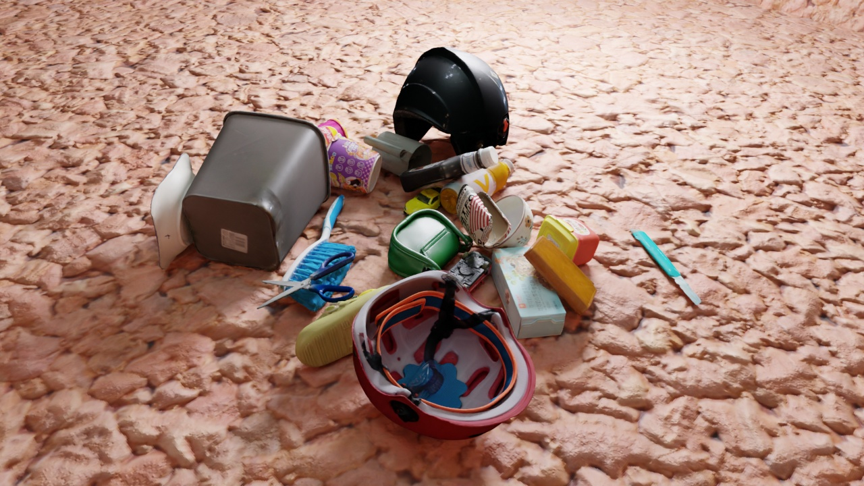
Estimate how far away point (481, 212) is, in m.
1.065
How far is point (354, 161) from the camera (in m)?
1.194
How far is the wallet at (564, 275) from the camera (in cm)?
101.1
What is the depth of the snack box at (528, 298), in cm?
101.2
